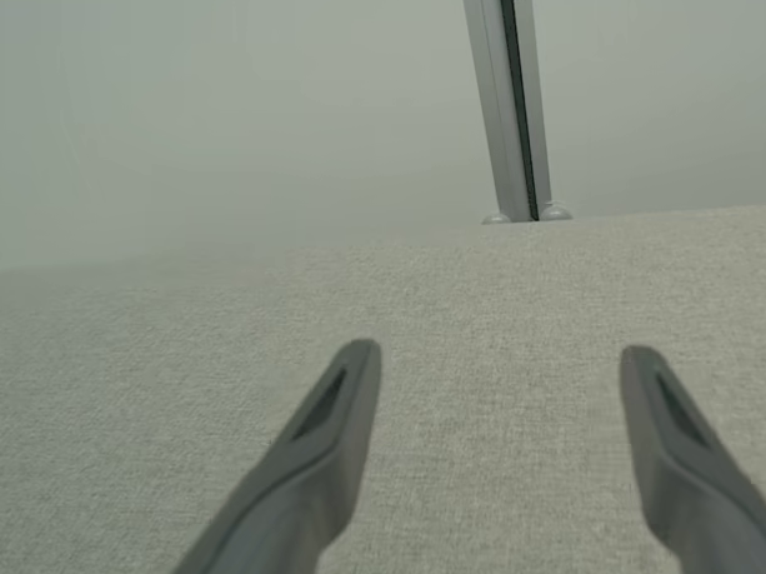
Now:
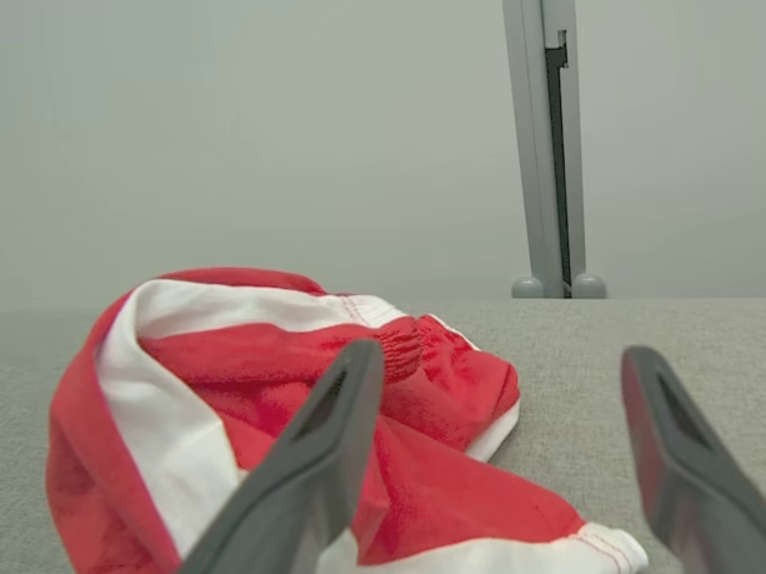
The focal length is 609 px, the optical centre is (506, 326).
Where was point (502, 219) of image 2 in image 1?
[467, 157]
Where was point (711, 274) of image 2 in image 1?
[674, 200]
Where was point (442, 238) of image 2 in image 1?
[409, 180]
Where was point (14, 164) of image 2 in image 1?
out of view
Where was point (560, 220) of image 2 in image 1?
[524, 155]
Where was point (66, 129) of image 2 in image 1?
[21, 92]
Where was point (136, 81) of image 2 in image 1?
[88, 37]
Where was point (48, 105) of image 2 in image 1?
[0, 68]
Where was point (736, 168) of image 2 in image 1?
[692, 92]
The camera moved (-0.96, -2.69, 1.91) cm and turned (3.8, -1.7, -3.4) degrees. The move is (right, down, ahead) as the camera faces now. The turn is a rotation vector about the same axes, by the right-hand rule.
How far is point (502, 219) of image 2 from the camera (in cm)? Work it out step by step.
In image 1: (467, 157)
Lens distortion: small
With the camera's turn undone = (467, 157) rotated by (-3.8, 1.7, 3.4) degrees = (494, 198)
Shift in y = 198 - 219 = -21 px
Pixels from centre = 198 - 326 = -128 px
Depth = (focal length * move down - pixels from centre * move ahead) / shift = (609 * (-2.69) - (-128) * 1.91) / (-21) = (-1638.21 - (-244.48)) / (-21) = -1393.73 / (-21) = 66.4 cm
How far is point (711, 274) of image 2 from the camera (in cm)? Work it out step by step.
In image 1: (674, 200)
Lens distortion: small
With the camera's turn undone = (674, 200) rotated by (-3.8, 1.7, 3.4) degrees = (698, 251)
Shift in y = 251 - 274 = -23 px
Pixels from centre = 251 - 326 = -75 px
Depth = (focal length * move down - pixels from centre * move ahead) / shift = (609 * (-2.69) - (-75) * 1.91) / (-23) = (-1638.21 - (-143.25)) / (-23) = -1494.96 / (-23) = 65.0 cm
